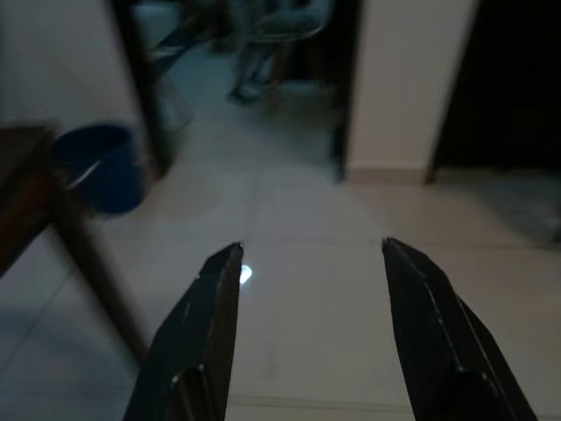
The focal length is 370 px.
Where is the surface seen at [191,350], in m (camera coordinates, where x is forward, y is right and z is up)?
(0.070, -0.017, -0.026)

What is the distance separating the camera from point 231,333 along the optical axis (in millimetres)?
92

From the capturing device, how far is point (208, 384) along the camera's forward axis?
0.226ft

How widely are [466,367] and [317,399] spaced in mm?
884

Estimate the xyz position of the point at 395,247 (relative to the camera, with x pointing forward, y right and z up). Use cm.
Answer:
(10.4, 3.3, -1.0)

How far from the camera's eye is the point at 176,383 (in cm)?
6.5

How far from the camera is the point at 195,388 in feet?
0.221

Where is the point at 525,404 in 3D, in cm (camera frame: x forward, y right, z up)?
(6.3, 4.2, -3.3)

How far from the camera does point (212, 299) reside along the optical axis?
0.265 feet

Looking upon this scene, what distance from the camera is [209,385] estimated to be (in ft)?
0.227

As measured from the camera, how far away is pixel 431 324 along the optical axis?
77 mm

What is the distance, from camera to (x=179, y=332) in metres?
0.073

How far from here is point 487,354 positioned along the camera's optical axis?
2.67 inches
